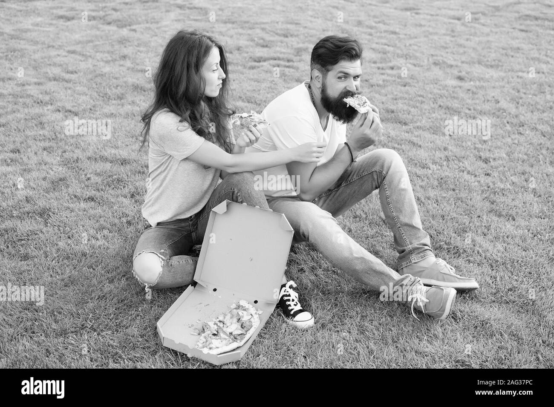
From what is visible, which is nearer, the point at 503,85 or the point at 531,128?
the point at 531,128

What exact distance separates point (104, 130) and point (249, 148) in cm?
295

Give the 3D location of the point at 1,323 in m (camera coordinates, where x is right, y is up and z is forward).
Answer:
(-1.75, -0.76, 3.07)

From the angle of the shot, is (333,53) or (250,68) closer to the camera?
(333,53)

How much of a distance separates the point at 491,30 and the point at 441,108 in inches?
197

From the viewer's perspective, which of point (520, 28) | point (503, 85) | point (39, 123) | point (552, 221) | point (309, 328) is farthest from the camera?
point (520, 28)

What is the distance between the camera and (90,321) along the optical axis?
312 centimetres

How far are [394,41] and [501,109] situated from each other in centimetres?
373

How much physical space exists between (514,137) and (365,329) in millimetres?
3960

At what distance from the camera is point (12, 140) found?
5.51 meters

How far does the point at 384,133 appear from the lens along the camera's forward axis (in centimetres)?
612

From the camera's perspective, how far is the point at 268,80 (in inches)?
307

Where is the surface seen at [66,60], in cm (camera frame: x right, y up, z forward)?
(-358, 243, 827)

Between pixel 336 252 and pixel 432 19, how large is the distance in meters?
9.91

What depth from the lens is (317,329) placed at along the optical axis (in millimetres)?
3129

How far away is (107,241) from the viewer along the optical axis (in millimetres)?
3934

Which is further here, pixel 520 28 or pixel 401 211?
pixel 520 28

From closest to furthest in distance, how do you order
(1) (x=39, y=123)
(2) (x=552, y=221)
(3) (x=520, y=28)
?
(2) (x=552, y=221)
(1) (x=39, y=123)
(3) (x=520, y=28)

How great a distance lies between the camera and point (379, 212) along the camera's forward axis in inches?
174

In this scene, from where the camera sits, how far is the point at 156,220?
11.2ft

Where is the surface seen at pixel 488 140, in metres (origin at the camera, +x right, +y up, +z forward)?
(2.55, 0.76, 5.86)

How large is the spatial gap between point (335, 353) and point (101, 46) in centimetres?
808

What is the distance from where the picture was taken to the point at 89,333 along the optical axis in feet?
9.98
